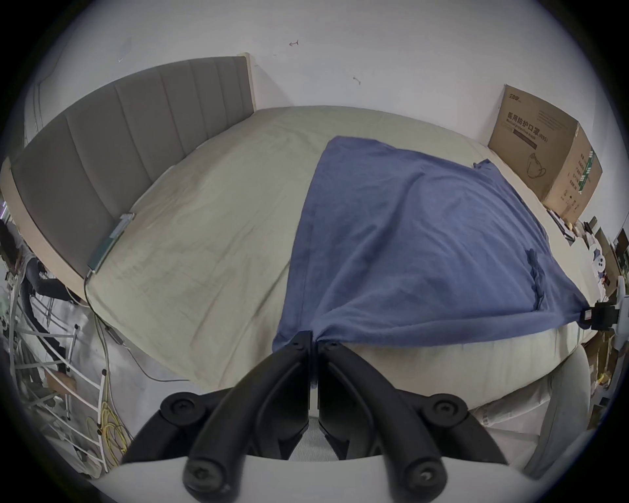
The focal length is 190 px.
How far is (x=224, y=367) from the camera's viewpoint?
14.0 cm

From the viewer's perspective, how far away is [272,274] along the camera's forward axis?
7.99 inches

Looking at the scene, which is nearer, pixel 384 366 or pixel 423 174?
pixel 384 366

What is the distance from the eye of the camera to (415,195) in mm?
290

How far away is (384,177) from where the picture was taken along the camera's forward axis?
0.320 m

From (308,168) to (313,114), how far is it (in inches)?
21.37

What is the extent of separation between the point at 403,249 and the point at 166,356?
305 millimetres

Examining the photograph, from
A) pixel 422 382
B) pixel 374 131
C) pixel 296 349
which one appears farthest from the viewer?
pixel 374 131

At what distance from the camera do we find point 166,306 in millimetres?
174

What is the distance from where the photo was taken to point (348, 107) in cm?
79.0

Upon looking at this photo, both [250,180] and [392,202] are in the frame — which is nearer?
[392,202]

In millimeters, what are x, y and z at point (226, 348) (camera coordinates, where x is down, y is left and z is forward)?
(93, 85, 151)

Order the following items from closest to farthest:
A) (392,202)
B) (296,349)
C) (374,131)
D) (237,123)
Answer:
(296,349), (392,202), (374,131), (237,123)

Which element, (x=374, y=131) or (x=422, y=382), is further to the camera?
(x=374, y=131)

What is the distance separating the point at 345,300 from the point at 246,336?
0.337 feet

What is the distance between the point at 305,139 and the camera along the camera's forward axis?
0.451 m

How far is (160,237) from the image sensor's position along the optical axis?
0.798ft

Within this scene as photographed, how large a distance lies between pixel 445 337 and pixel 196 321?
0.259 meters

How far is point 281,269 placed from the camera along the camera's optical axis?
0.680 feet

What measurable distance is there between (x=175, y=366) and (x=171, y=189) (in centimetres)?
38.9

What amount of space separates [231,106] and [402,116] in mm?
880

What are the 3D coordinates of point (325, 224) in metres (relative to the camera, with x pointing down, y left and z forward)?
(-0.037, -0.014, 0.247)

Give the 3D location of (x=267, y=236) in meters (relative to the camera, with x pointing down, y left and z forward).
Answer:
(-0.021, 0.061, 0.238)
